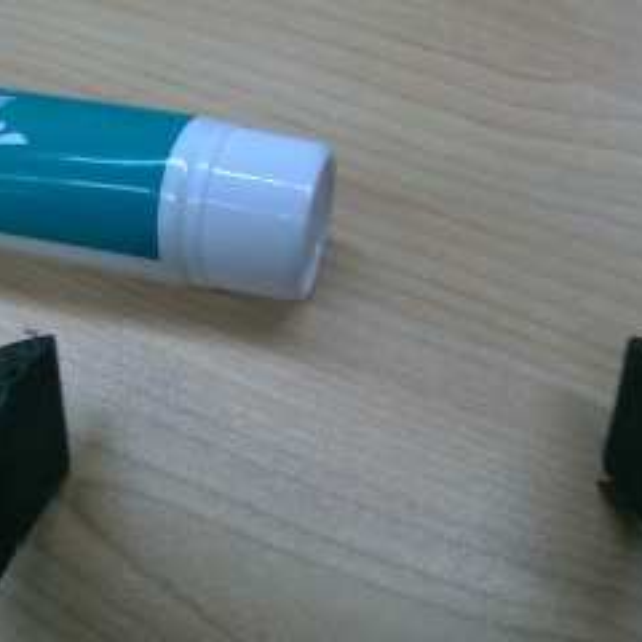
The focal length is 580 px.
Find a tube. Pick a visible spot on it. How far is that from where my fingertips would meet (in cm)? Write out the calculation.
Where the fingertips would meet: at (328, 365), depth ≈ 11.2 cm
Tube: at (167, 196), depth ≈ 9.1 cm
Ahead = object depth − fingertip depth = 9.1 − 11.2 = -2.1 cm
Right of the fingertips ≈ -2.7 cm
Down from the fingertips ≈ -2.8 cm
Total distance = √(ahead² + right² + down²) = √((-2.1)² + (-2.7)² + (-2.8)²) = 4.4 cm
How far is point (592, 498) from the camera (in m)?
0.100
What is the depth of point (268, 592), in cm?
9.5
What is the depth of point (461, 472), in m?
0.102
